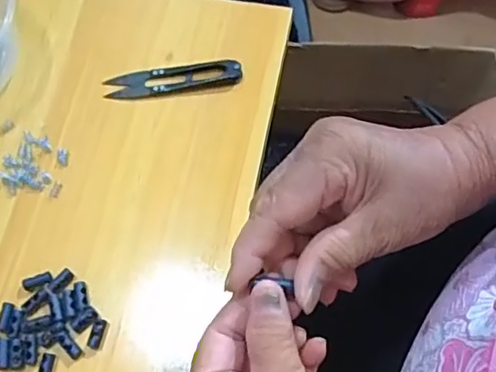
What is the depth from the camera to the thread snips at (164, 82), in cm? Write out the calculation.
Edge pixels: (105, 94), (243, 75)
True size across the view ≈ 10.5 cm
Size in pixels = √((243 − 105)² + (94 − 75)²) = 139 px
Focal length ≈ 570 px
Depth = focal length × true size / size in pixels = 570 × 10.5 / 139 = 43.1 cm
